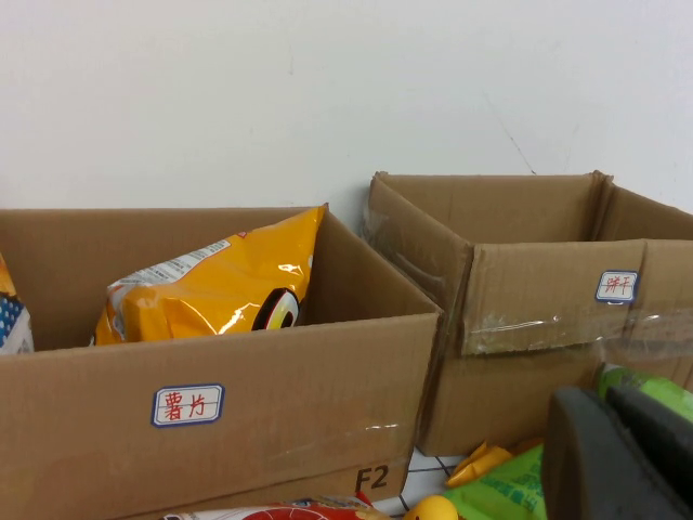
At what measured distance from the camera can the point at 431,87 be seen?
0.596m

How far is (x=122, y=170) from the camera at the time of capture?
52.5 cm

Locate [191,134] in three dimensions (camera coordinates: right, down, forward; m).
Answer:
(-0.123, -0.108, 0.533)

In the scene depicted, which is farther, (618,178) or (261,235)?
(618,178)

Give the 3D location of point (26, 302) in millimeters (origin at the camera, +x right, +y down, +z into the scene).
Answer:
(-235, 26, 491)

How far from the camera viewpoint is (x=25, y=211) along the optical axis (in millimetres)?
470

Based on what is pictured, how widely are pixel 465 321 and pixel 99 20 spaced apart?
1.123 ft

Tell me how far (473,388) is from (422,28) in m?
0.309

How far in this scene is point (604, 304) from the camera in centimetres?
51.1

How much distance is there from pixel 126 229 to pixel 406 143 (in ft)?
0.865

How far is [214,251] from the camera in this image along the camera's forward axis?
49.3 centimetres

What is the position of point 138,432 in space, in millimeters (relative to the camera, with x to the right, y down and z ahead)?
(-110, 89, 355)

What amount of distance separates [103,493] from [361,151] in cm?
35.9

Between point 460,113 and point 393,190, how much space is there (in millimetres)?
101

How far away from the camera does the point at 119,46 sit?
19.22 inches

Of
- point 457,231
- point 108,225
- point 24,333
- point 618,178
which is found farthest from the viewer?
point 618,178

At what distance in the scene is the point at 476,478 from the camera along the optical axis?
482 mm

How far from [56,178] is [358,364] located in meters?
0.282

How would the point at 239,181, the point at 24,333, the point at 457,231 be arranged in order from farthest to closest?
the point at 457,231 > the point at 239,181 > the point at 24,333

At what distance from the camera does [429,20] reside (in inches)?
22.39

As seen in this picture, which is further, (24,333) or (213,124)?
(213,124)

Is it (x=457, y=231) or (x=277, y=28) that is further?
(x=457, y=231)

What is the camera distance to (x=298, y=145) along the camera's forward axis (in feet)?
1.873
